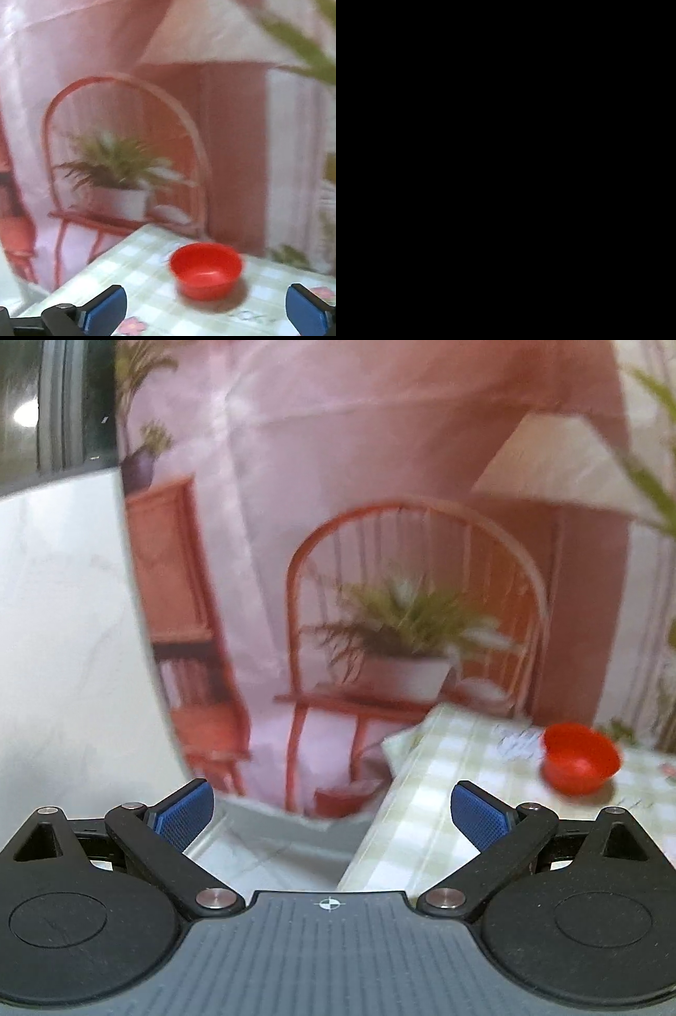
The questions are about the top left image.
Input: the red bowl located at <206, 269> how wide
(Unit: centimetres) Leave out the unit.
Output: 10.9
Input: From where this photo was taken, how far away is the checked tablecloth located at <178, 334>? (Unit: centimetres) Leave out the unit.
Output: 40.4
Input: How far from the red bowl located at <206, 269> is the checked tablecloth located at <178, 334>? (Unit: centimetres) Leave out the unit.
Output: 13.7
